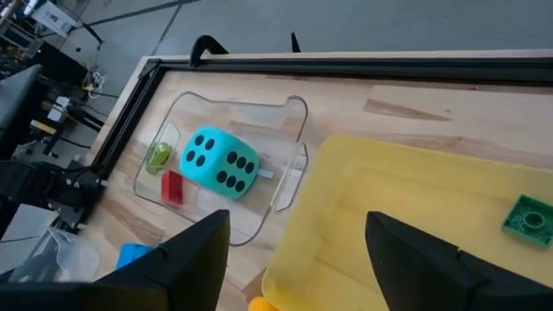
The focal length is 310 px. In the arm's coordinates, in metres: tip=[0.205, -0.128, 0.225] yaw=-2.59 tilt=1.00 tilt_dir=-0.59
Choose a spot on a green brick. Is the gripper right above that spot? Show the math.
Green brick: pixel (533, 218)
Going straight down, the gripper lands at: (422, 295)
Error right in the picture ≈ 0.100 m
Error up in the picture ≈ 0.050 m
Picture right, in the arm's axes = (cos(yaw), sin(yaw)) = (cos(-2.59), sin(-2.59)) = (-0.852, -0.524)
Picture up, in the arm's axes = (-sin(yaw), cos(yaw)) = (0.524, -0.852)
Move = error right * picture right + error up * picture up = 0.100 * (-0.852, -0.524) + 0.050 * (0.524, -0.852) = (-0.059, -0.095) m
Goal = tip + move = (0.205, -0.128) + (-0.059, -0.095) = (0.146, -0.223) m
Distance to move = sqrt((-0.059)^2 + (-0.095)^2) = 0.112 m
Lined up (within 0.02 m)? 0.112 >= 0.02, so no
